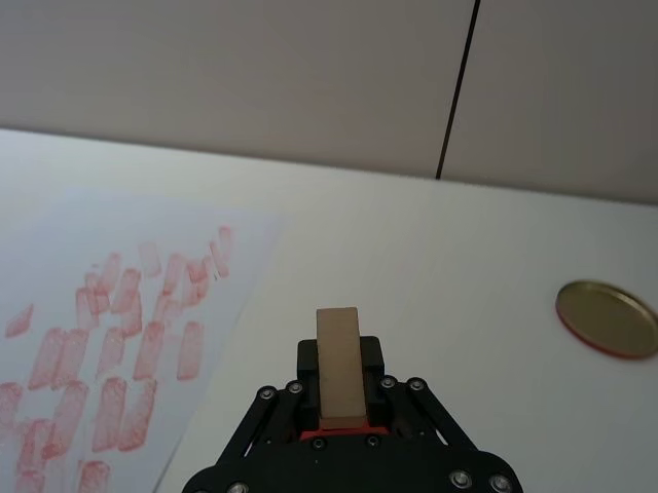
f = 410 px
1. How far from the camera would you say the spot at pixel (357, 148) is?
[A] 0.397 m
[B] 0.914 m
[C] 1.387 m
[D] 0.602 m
[A]
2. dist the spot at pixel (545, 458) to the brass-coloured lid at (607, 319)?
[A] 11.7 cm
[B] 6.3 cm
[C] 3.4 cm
[A]
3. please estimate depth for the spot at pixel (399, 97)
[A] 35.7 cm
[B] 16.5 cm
[A]
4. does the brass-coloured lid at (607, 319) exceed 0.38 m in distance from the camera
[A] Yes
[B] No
[B]
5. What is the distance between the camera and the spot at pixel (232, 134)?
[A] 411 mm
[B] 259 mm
[A]
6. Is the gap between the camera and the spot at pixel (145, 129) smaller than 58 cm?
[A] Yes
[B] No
[A]
